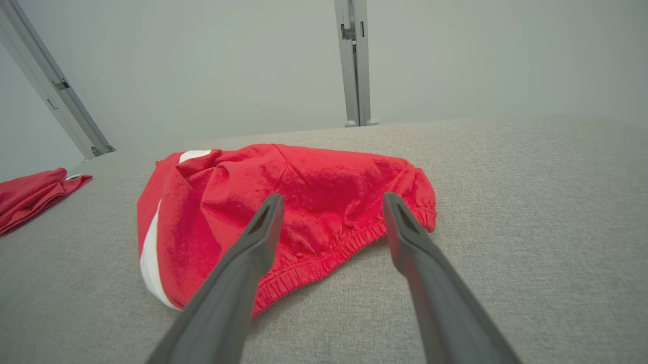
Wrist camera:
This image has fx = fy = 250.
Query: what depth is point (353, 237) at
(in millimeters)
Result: 210 mm.
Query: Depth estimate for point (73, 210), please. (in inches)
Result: 13.5 in.
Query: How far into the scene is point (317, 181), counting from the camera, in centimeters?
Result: 22.3 cm.
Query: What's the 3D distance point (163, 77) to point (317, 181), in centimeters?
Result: 83.8 cm.
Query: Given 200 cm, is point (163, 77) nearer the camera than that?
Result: Yes.
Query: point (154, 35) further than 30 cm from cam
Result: Yes.
